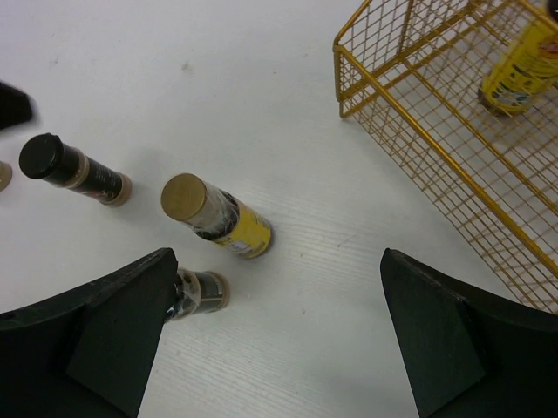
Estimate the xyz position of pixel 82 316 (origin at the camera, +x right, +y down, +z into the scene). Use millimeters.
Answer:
(-46, 26, 82)

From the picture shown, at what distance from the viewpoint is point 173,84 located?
40.1 centimetres

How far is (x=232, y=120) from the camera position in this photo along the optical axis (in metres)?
0.37

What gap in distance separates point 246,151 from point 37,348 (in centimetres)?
30.7

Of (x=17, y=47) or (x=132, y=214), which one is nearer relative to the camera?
(x=132, y=214)

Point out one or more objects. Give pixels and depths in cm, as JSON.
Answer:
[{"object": "racked yellow bottle", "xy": [523, 65], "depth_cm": 22.8}]

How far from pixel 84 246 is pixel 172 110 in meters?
0.18

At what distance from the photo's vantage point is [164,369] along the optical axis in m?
0.32

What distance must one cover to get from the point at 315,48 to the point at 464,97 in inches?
6.36

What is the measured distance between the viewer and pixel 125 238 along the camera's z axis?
0.36 m

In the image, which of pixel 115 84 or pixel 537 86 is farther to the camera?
pixel 115 84

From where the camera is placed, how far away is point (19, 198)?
40.4 cm

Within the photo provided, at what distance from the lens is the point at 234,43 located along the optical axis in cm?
39.7

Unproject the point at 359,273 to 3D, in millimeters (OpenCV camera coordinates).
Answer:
(75, 60, 309)

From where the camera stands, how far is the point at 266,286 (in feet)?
1.06

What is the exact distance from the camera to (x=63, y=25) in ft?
1.51

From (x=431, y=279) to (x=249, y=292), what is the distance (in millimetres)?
241

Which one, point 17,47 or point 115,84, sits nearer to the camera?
point 115,84
